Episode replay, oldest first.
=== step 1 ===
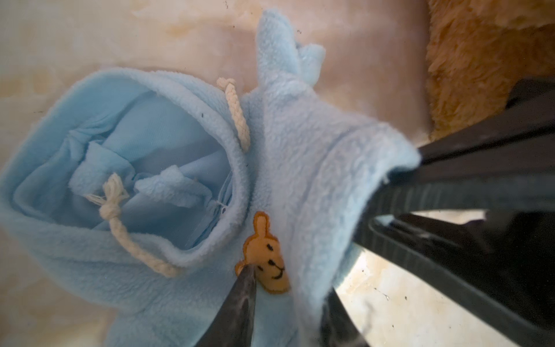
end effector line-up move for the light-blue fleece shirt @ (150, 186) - 6.4 centimeters to the left and 3.5 centimeters up.
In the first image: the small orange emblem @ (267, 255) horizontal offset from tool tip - 0.5 centimeters to the left.
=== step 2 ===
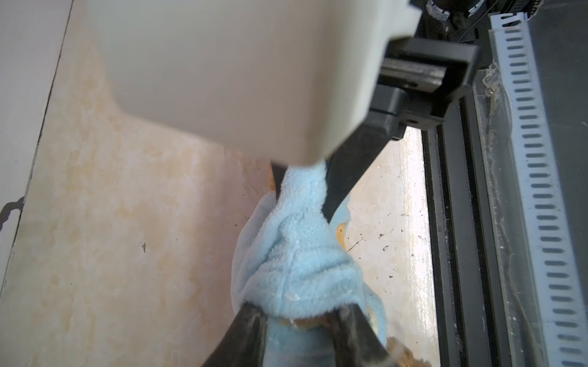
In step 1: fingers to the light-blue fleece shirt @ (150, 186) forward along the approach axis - 2.2 centimeters.
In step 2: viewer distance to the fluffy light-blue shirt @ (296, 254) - 8.4 centimeters.
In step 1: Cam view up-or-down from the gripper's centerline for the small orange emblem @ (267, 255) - Up.
